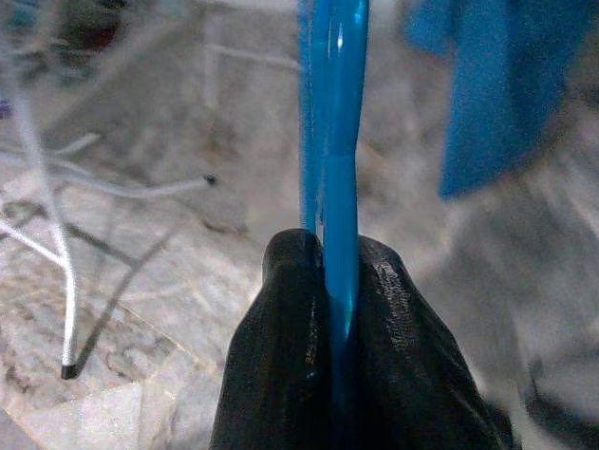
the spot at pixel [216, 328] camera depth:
34 inches
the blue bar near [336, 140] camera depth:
3 inches
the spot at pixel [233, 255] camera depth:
37 inches
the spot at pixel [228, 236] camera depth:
39 inches
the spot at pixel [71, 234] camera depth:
41 inches
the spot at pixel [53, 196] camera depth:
29 inches
